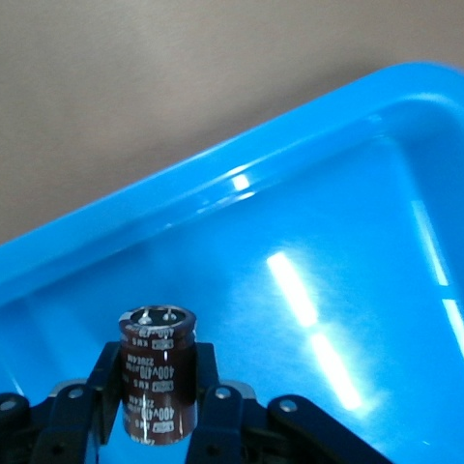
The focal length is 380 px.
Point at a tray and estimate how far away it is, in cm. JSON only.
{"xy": [324, 222], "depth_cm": 17.2}
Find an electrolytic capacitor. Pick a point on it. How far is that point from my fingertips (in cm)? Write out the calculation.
Where the fingertips would meet: at (158, 377), depth ≈ 16.4 cm
Electrolytic capacitor: at (157, 371), depth ≈ 13.9 cm
Ahead = object depth − fingertip depth = 13.9 − 16.4 = -2.5 cm
Right of the fingertips ≈ 0.1 cm
Down from the fingertips ≈ -1.2 cm
Distance = √(ahead² + right² + down²) = √((-2.5)² + 0.1² + (-1.2)²) = 2.8 cm
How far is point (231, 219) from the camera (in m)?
0.17
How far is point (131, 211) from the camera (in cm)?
14.0
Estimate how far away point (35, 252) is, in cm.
14.2
